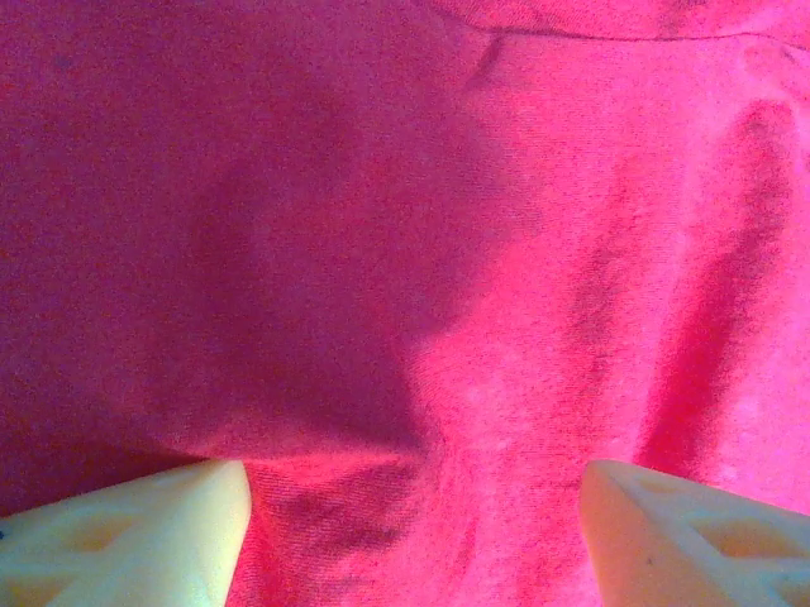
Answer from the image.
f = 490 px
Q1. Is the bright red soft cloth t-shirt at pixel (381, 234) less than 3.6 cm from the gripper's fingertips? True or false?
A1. false

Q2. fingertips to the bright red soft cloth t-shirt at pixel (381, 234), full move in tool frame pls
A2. 0.6 cm left, 4.0 cm up, 2.6 cm forward

